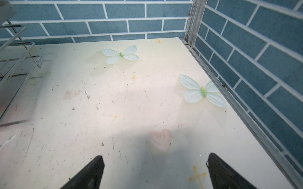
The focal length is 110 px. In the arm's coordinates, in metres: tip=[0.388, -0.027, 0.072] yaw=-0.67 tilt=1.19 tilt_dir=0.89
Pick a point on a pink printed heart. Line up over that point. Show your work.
Pink printed heart: at (161, 140)
Going straight down, the gripper lands at: (151, 172)
Offset right in the image: about 0.015 m
Offset up in the image: about 0.040 m
Image right, in the arm's axes = (cos(yaw), sin(yaw)) = (cos(-0.67), sin(-0.67)) = (0.784, -0.621)
Image up, in the arm's axes = (-sin(yaw), cos(yaw)) = (0.621, 0.784)
Move = offset right * image right + offset up * image up = 0.015 * (0.784, -0.621) + 0.040 * (0.621, 0.784) = (0.037, 0.022) m
New position = tip + move = (0.388, -0.027) + (0.037, 0.022) = (0.425, -0.005) m
Length of the move = sqrt(0.037^2 + 0.022^2) = 0.043 m
Lined up before the move (within 0.02 m)? 0.043 >= 0.02, so no
